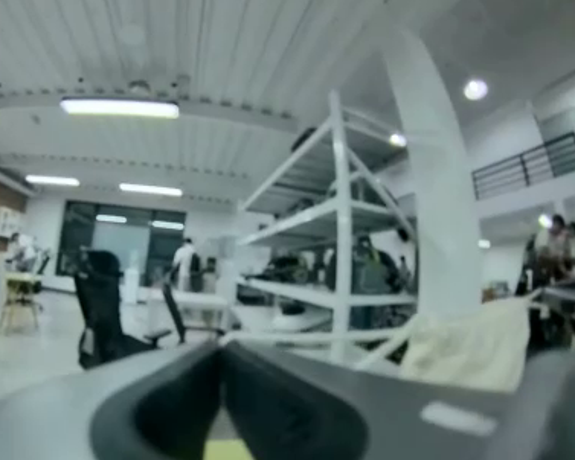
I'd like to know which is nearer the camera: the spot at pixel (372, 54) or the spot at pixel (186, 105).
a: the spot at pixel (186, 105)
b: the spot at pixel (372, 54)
b
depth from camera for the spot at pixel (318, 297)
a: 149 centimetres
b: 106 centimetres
b
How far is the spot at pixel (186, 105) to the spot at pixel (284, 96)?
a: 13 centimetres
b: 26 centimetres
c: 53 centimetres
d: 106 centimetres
d
